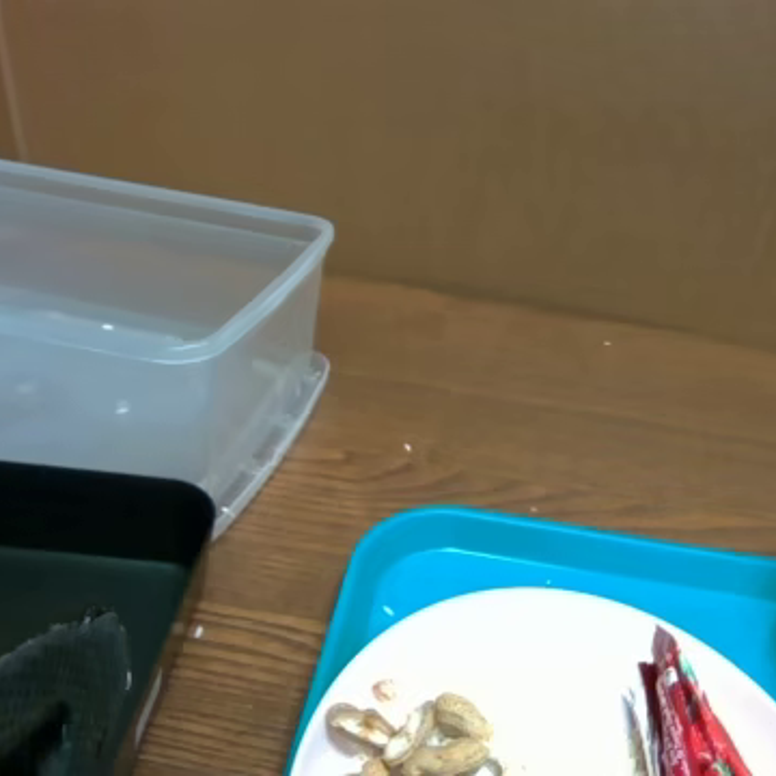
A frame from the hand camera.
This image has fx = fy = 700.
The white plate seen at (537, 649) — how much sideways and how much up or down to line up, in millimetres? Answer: right: 32 mm, down: 151 mm
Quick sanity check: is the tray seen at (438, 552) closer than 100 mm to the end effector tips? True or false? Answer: false
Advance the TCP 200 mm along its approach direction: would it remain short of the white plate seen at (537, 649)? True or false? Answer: false
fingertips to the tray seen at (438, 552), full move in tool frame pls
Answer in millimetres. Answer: left: 10 mm, down: 147 mm, forward: 198 mm
